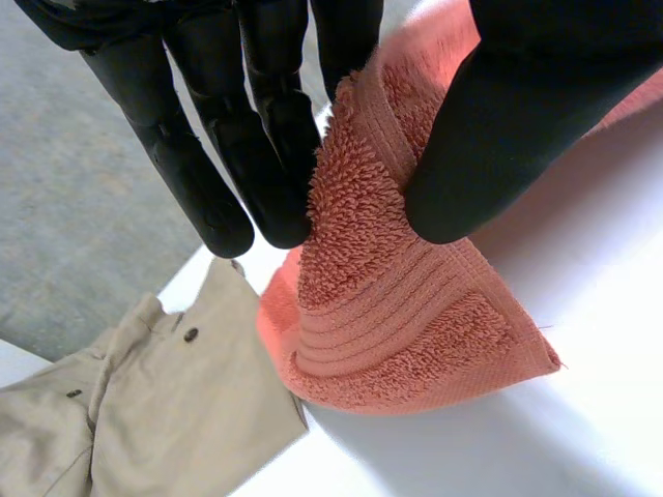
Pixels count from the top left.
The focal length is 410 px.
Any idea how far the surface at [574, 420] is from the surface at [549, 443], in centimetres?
~1.6 cm
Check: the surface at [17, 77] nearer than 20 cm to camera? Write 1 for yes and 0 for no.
0
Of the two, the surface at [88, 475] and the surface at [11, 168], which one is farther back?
The surface at [11, 168]
